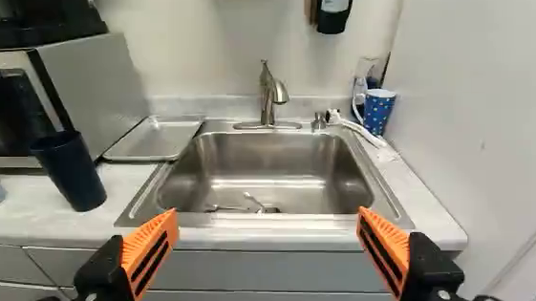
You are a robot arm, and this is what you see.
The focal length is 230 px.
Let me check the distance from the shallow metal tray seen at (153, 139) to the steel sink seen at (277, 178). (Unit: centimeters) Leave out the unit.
47.4
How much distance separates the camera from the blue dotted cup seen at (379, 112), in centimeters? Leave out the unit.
74.3
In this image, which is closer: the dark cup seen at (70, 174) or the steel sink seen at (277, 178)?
dark cup
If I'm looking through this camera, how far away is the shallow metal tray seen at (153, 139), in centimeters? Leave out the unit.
79.6
